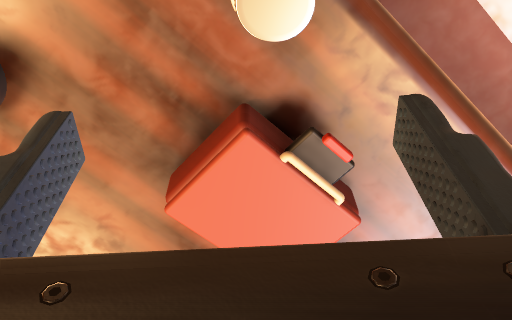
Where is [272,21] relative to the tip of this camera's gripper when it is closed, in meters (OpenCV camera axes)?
(0.016, -0.071, 0.113)

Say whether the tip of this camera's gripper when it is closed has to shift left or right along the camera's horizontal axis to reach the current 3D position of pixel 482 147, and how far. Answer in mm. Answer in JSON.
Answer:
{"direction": "right", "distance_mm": 68}

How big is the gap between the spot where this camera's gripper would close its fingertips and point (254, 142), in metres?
0.23

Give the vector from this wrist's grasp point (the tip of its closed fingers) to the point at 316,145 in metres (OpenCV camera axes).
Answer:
(0.061, -0.002, 0.253)

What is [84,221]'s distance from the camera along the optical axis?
52.0 cm

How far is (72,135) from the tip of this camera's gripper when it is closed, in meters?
0.06

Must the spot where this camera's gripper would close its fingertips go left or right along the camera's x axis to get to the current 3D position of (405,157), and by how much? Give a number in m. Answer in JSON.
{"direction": "right", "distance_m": 0.056}

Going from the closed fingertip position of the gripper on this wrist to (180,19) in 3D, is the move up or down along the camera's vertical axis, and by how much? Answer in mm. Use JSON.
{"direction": "up", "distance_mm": 111}

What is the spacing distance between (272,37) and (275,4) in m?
0.02

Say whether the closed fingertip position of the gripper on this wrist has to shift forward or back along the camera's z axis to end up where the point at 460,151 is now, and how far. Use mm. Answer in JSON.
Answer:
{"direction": "back", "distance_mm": 40}

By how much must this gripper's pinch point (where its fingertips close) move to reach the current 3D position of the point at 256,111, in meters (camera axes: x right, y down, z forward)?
(0.007, -0.035, 0.278)

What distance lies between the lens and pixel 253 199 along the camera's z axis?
0.43 meters

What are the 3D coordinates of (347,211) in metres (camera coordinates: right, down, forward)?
(0.087, 0.049, 0.442)

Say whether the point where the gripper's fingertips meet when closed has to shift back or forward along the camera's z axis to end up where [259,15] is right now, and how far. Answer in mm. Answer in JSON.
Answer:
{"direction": "forward", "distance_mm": 111}

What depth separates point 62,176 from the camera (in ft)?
0.48

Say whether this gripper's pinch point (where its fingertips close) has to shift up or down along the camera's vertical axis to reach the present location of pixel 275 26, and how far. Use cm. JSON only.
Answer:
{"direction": "up", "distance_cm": 6.9}

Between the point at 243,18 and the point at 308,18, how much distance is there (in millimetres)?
39

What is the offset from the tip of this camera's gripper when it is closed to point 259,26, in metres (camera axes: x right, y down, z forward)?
(0.009, -0.069, 0.114)

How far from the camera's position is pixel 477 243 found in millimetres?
76
